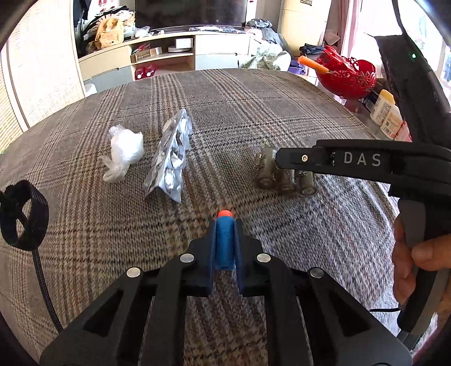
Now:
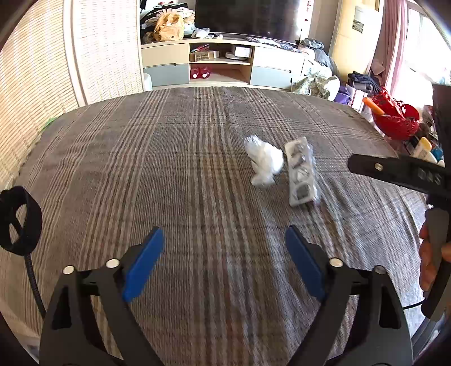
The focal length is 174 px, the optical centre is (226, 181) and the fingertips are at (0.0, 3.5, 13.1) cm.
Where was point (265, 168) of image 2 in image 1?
[115, 162]
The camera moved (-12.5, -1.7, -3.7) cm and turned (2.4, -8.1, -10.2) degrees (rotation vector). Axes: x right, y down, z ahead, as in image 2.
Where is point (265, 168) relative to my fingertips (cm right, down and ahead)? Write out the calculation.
In image 1: (115, 162)
Lens distortion: too large to triangulate
Estimated depth: about 18.6 cm
Right of the camera = (x - centre x) * depth / focal length = (265 - 226) * 18.6 / 174 = 4.2 cm
Down from the camera = (y - centre y) * depth / focal length = (168 - 181) * 18.6 / 174 = -1.4 cm
From the fingertips = (right, down, depth) - fingertips = (4.2, -1.4, 18.6) - (0.0, 3.5, 13.1) = (4.2, -4.9, 5.5) cm
Between the fingers? no
